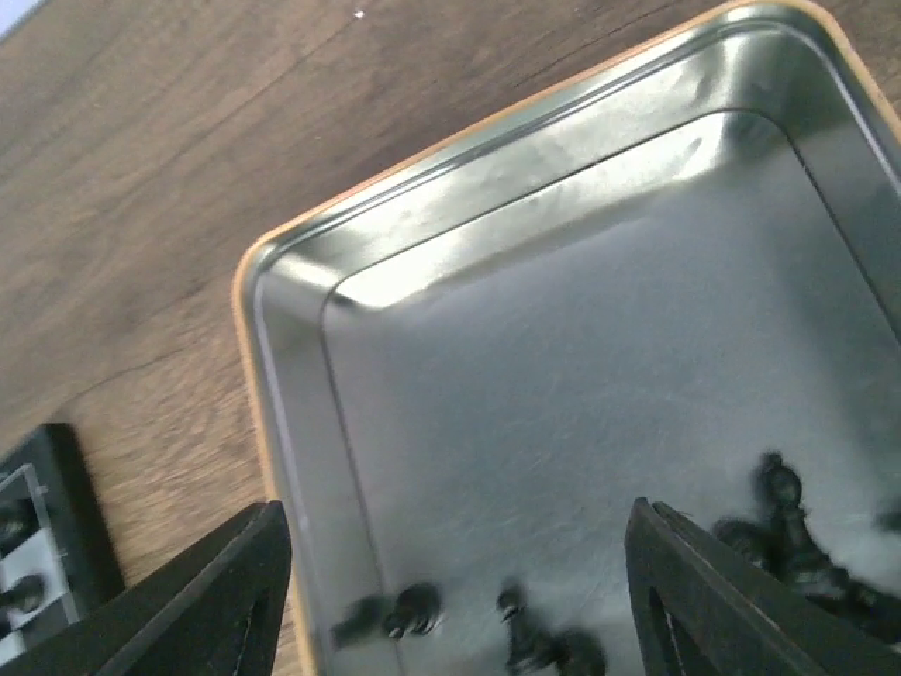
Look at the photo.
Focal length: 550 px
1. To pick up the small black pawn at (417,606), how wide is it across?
1.5 cm.
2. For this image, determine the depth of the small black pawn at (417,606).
18.9 cm.
